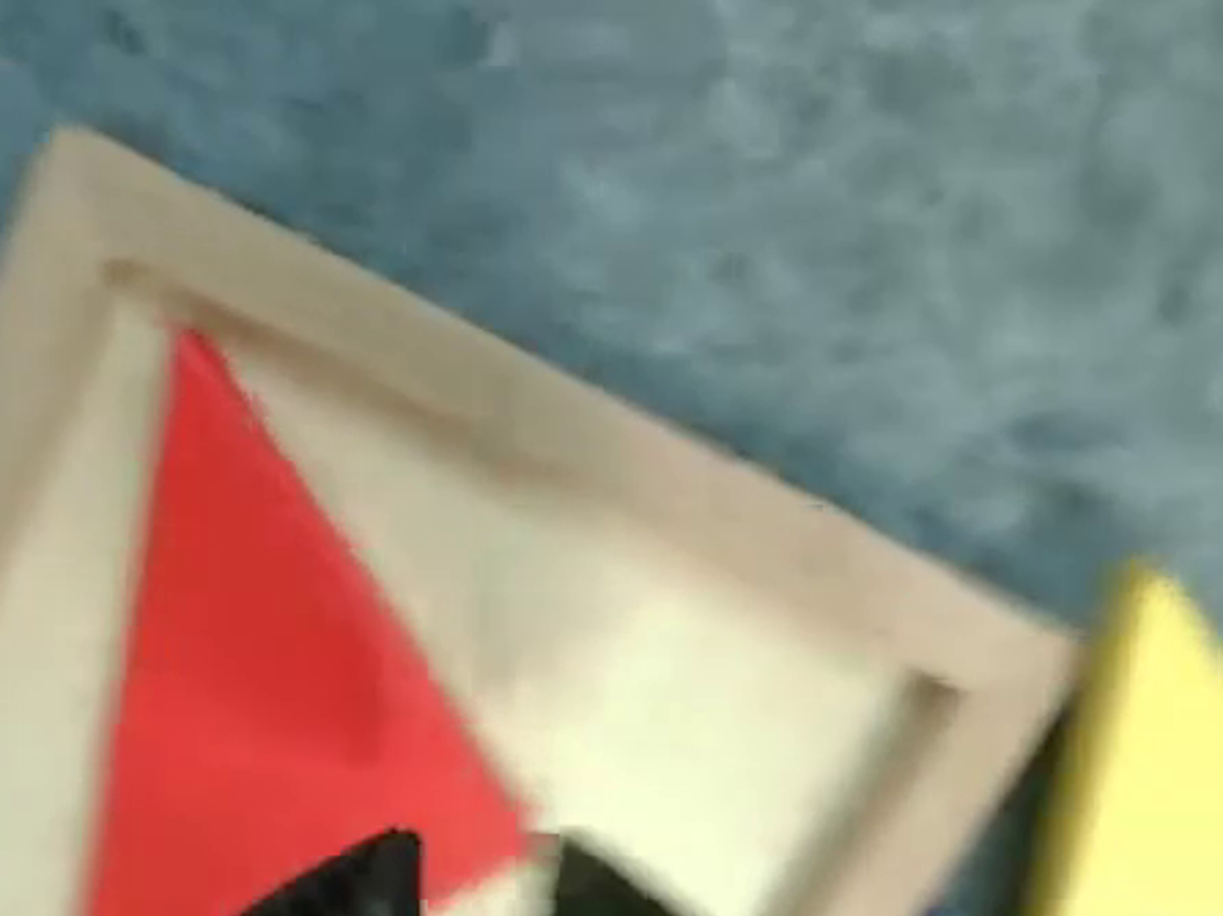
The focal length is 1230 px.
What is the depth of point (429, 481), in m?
0.14
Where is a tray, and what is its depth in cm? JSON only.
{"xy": [527, 431], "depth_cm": 12.8}
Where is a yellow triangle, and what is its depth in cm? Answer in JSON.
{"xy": [1172, 887], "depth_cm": 13.1}
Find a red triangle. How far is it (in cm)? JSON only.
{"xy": [283, 722], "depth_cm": 13.9}
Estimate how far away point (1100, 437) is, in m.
0.14
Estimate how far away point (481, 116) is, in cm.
12.9
